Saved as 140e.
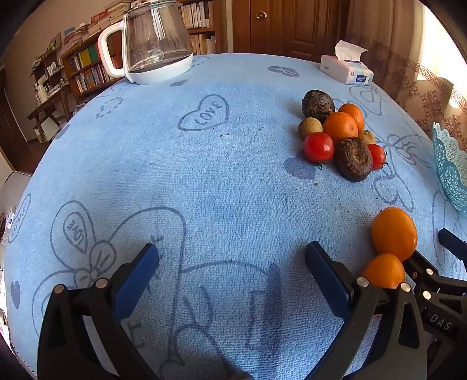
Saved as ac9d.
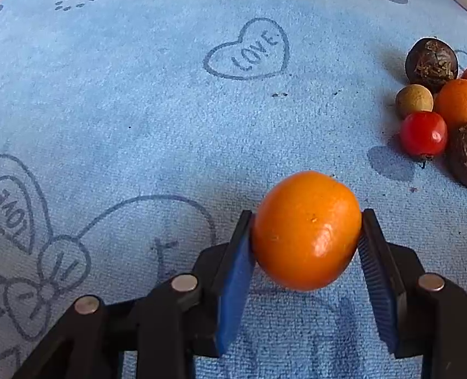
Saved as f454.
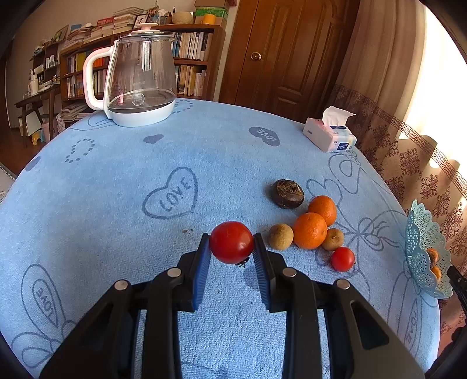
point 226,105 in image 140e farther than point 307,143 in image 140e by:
6.4 cm
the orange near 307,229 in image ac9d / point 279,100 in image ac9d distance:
12.1 cm
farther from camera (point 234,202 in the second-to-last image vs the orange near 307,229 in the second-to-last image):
Point 234,202 in the second-to-last image
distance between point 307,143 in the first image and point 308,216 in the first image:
6.6 cm
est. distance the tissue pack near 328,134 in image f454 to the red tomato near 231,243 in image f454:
35.5 cm
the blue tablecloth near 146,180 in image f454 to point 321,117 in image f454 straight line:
130.6 cm
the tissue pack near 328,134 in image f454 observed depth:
34.0 cm
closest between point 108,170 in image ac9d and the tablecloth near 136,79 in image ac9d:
Point 108,170 in image ac9d
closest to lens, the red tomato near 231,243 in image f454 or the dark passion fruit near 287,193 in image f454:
The red tomato
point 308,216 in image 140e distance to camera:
12.0 cm
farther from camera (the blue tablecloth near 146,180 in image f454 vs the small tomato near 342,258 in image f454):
The blue tablecloth
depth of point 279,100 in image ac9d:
19.9 cm
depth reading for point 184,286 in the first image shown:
9.4 cm
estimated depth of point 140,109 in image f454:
26.6 cm
